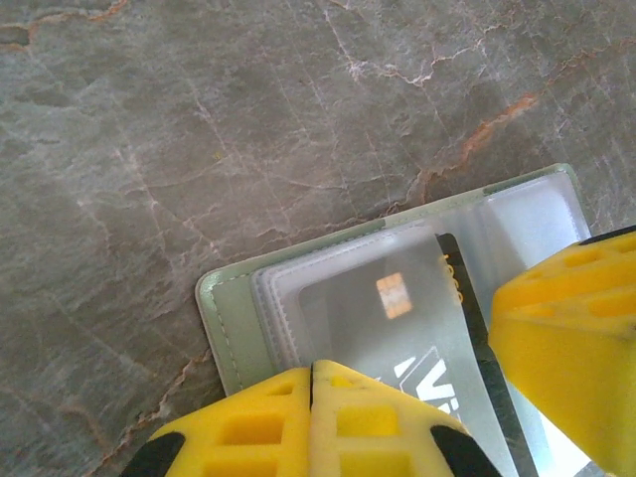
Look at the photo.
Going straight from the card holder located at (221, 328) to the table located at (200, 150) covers 1.7 inches.
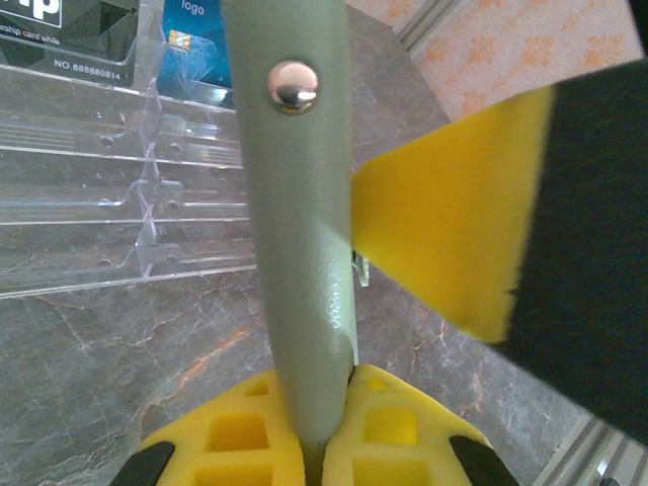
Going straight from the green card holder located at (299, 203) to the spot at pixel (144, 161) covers 9.3 inches.
